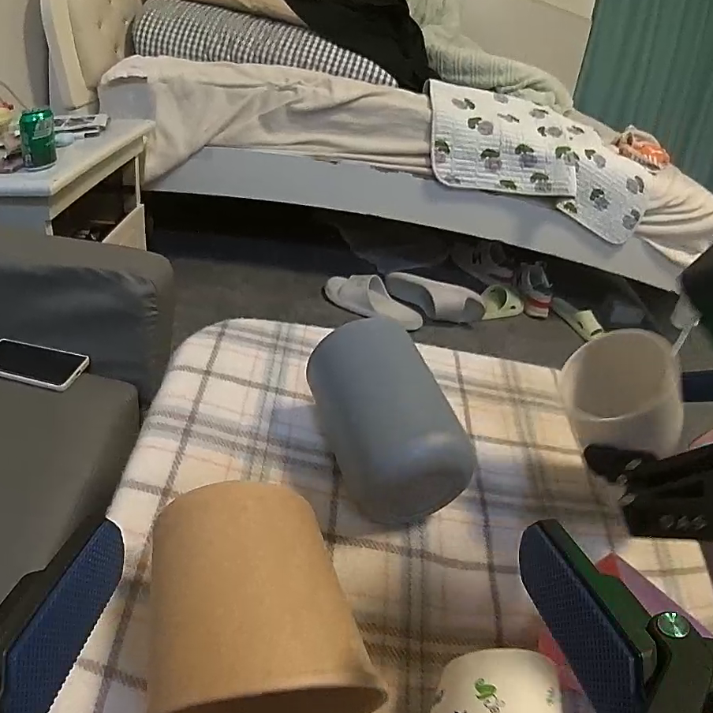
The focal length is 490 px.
Q: If a depth image from this camera shows near things brighter, would the brown paper cup at pixel column 251, row 602 appear brighter than the grey cup at pixel column 386, row 421?
A: Yes
Q: Which side of the brown paper cup at pixel column 251, row 602 needs a block so the grey cup at pixel column 386, row 421 can't slide sideways into it, right or left, from the camera's view?
A: Right
Q: In a horizontally flipped copy of this image, which side of the brown paper cup at pixel column 251, row 602 would the grey cup at pixel column 386, row 421 be on, left or right?
A: Left
Q: Consider two claims. First: the brown paper cup at pixel column 251, row 602 is farther from the lens than the grey cup at pixel column 386, row 421. Second: the grey cup at pixel column 386, row 421 is farther from the lens than the brown paper cup at pixel column 251, row 602. Which one is correct, the first claim or the second claim?
A: The second claim
